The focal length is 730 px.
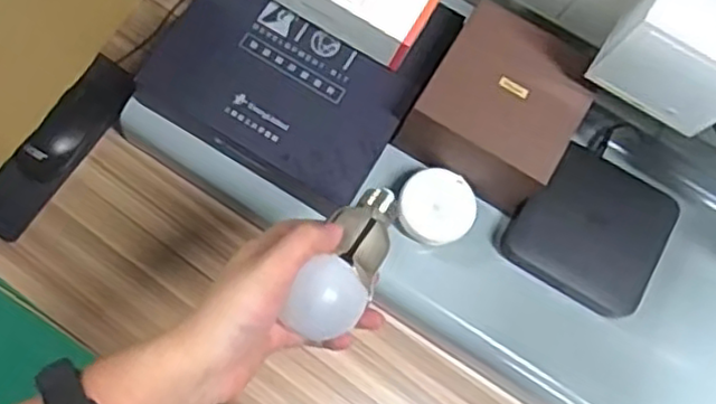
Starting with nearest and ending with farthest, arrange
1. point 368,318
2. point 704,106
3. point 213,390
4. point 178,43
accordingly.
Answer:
point 213,390, point 368,318, point 704,106, point 178,43

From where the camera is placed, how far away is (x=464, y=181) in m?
0.618

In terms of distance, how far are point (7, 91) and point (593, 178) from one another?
480 mm

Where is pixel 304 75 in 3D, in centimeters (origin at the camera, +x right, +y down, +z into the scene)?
(-4.5, -10.4, 59.9)

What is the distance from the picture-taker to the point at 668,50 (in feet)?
1.673

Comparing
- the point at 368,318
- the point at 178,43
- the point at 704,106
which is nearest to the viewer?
the point at 368,318

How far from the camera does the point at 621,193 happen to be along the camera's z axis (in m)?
0.647

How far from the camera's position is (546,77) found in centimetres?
58.5

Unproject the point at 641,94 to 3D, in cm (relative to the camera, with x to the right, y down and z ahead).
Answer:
(20.1, -7.8, 55.8)

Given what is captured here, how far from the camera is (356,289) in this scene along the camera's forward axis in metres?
0.436

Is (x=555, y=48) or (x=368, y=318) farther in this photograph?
(x=555, y=48)

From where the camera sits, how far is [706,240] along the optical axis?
26.51 inches

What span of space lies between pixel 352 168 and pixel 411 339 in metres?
0.164

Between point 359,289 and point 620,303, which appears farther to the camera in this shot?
point 620,303

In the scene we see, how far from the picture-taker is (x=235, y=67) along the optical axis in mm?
590

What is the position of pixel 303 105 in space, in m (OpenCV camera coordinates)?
(-0.044, -0.077, 0.586)

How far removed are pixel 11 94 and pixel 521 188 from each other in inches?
16.29

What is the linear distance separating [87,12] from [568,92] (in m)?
0.378

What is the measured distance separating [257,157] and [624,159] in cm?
34.1

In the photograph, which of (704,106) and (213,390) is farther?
(704,106)

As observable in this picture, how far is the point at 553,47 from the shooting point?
59.0 cm

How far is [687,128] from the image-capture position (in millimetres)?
566

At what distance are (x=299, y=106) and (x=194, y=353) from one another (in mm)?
259
